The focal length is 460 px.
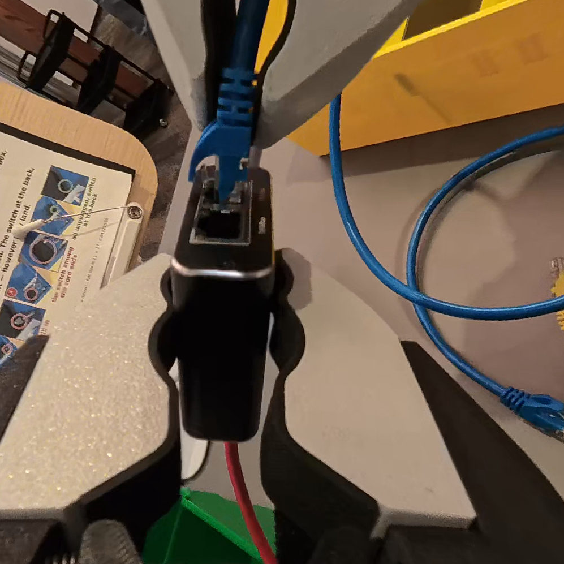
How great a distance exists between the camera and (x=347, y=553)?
2.30 inches

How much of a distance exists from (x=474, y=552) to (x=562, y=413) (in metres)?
0.213

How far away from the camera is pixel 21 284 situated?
32.7cm

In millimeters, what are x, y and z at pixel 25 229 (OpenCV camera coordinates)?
(-199, -40, 329)

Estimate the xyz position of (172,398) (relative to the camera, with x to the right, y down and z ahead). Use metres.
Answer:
(-0.020, 0.020, 0.077)

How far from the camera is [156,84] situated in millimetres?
2564

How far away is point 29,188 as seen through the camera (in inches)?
13.45

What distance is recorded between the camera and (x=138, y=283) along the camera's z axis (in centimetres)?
10.7

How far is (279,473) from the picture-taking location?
0.072 meters

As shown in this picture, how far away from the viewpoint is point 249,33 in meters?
0.098

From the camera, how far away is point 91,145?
0.369 m

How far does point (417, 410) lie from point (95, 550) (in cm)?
5.5

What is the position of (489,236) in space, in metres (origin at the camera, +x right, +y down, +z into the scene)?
(0.128, -0.029, 0.307)

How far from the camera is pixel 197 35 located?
93mm
